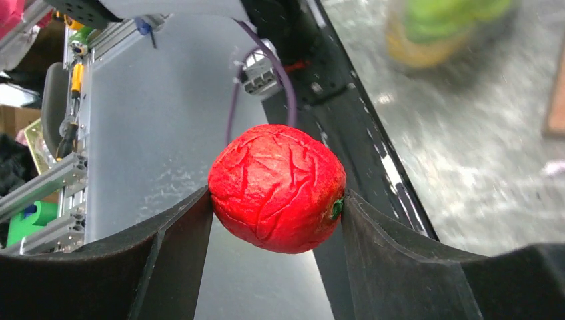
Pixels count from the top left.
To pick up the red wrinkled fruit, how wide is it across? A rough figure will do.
Approx. 6 centimeters.
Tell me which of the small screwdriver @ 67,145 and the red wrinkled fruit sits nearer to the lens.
The red wrinkled fruit.
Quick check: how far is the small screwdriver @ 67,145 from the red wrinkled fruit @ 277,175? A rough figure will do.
Approx. 66 centimeters.
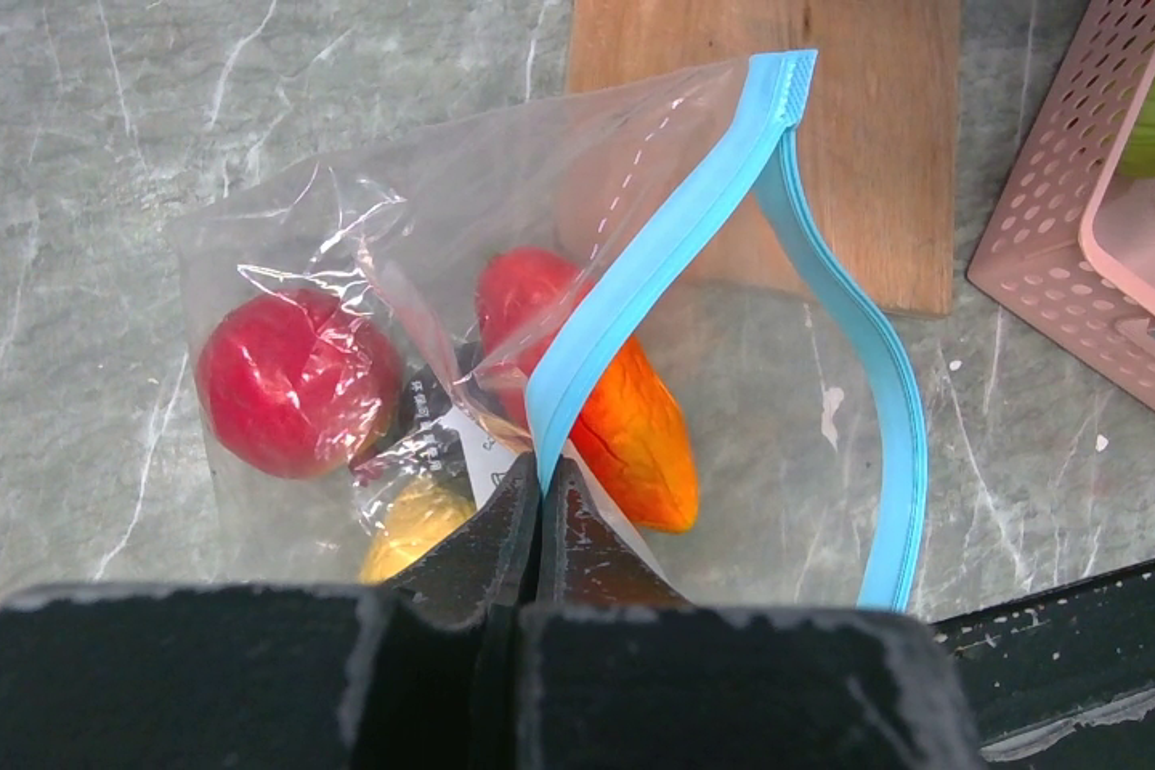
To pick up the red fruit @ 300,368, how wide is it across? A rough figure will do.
Approx. 7 centimeters.
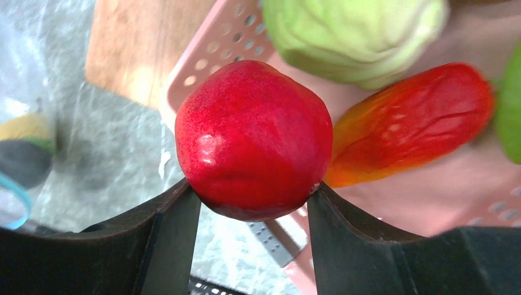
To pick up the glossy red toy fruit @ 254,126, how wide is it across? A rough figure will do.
Approx. 7 centimeters.
